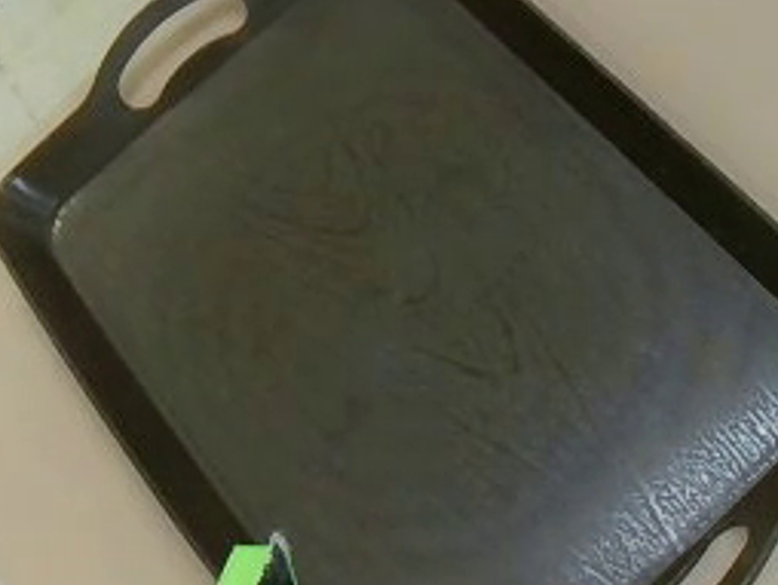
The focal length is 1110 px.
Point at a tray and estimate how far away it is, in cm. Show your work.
Pixel: (402, 298)
Opposite edges: (203, 559), (633, 98)
Span in pixels = sqrt((633 - 203)^2 + (559 - 98)^2) = 630 px
Actual span: about 29.2 cm
Depth = focal length * actual span / span in pixels = 1110 * 29.2 / 630 = 51.4 cm
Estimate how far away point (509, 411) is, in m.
0.49
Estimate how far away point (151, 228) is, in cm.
55.3
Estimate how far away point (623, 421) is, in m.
0.49
